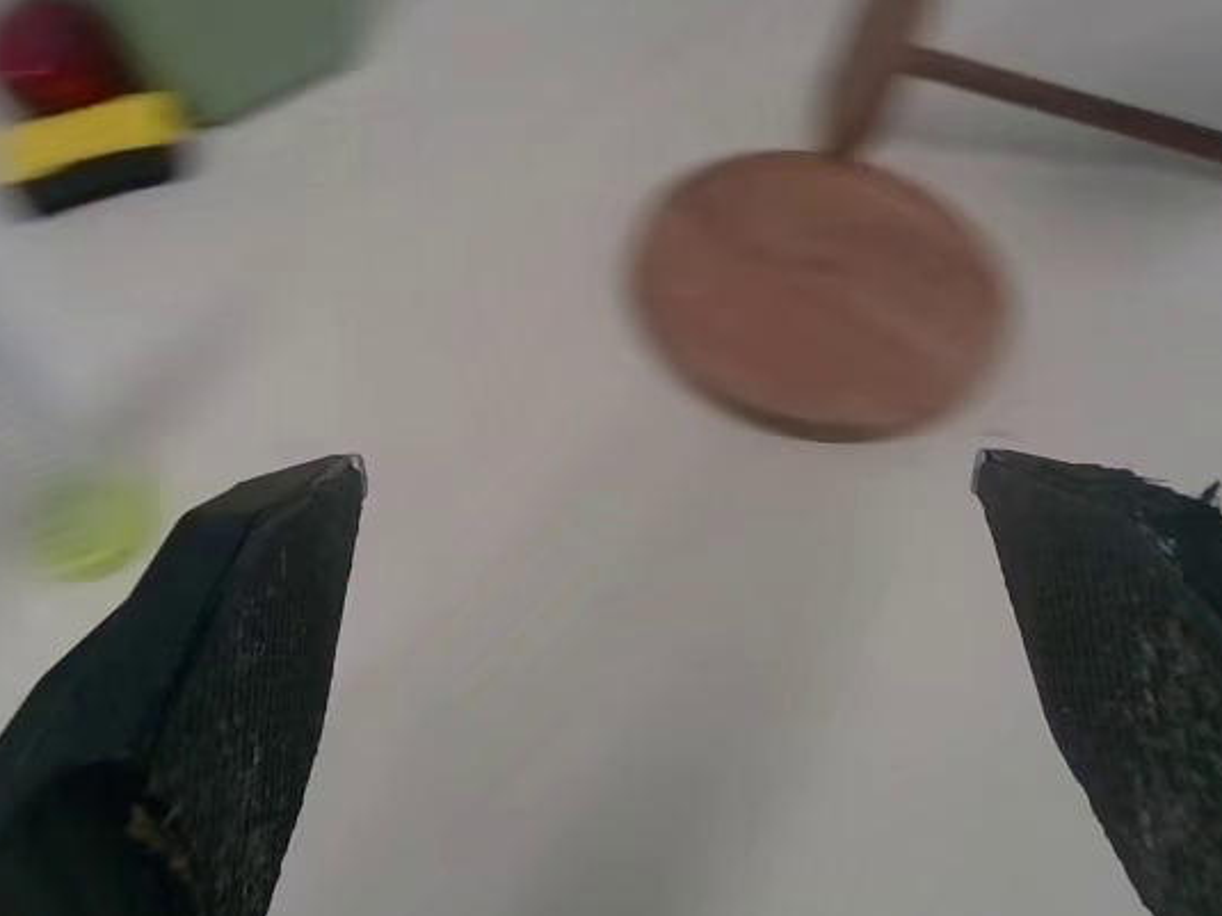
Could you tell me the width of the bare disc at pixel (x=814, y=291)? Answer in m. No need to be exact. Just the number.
0.13

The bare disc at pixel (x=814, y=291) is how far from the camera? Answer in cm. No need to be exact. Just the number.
32

